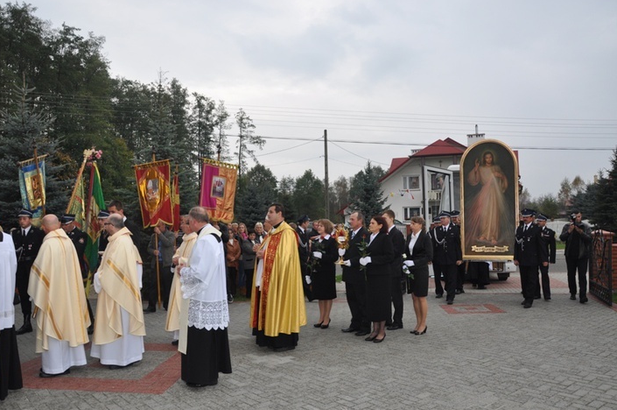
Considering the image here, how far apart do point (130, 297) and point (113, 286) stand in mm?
263

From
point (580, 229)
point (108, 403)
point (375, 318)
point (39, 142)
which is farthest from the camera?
point (39, 142)

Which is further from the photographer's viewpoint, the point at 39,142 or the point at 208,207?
the point at 39,142

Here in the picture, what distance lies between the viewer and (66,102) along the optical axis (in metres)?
32.2

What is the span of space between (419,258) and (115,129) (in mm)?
41003

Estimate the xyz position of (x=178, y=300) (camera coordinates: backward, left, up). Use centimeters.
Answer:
(-738, 201, -149)

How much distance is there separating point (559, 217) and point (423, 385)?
76590mm

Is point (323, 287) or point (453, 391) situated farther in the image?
point (323, 287)

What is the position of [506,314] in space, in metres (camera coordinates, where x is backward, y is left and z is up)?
(-9.71, -4.04, -2.23)

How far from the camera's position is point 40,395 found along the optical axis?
5274 mm

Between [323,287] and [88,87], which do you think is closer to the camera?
[323,287]

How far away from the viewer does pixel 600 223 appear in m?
28.8

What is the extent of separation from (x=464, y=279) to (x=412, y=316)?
204 inches

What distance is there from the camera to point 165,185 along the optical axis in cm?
1087

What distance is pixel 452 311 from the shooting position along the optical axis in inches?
400

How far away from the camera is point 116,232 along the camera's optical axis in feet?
21.2

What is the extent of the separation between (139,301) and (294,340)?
2.33 metres

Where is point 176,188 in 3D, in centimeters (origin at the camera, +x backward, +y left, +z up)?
(-1125, 312, 38)

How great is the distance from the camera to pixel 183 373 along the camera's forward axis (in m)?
5.49

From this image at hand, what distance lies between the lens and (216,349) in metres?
5.55

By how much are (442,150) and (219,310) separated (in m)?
41.8

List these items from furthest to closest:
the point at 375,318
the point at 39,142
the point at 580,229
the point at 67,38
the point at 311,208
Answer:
the point at 311,208
the point at 67,38
the point at 39,142
the point at 580,229
the point at 375,318

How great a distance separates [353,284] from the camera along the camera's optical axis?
8457 millimetres
